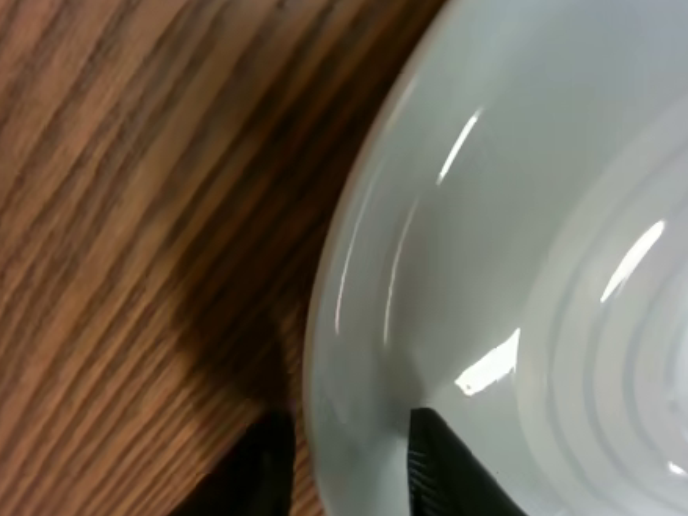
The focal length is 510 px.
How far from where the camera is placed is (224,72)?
0.076 metres

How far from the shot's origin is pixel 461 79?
71 millimetres

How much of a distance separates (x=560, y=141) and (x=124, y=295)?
7.8 cm

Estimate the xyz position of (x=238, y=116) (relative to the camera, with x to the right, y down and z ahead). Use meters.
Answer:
(-0.016, -0.022, 0.078)

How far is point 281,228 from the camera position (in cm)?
8.5

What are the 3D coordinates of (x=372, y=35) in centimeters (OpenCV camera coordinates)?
(0.4, -3.2, 7.3)

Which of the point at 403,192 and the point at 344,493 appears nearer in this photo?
the point at 403,192

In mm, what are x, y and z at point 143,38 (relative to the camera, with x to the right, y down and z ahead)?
(-30, -33, 74)

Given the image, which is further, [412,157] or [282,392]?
[282,392]

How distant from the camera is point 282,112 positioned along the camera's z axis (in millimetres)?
78

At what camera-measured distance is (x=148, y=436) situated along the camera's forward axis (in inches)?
4.19

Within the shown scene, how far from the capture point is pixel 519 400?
94mm

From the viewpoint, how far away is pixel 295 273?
0.089m

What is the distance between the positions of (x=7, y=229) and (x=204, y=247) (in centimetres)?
3.5

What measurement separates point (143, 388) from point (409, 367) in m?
0.053

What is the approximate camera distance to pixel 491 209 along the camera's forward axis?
0.079 m

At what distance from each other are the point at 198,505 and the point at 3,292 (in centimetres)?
6.1

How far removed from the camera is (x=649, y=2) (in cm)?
6.8

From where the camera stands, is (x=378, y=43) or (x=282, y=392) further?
(x=282, y=392)

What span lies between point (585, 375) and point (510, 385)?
0.014m

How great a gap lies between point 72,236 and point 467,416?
78 millimetres
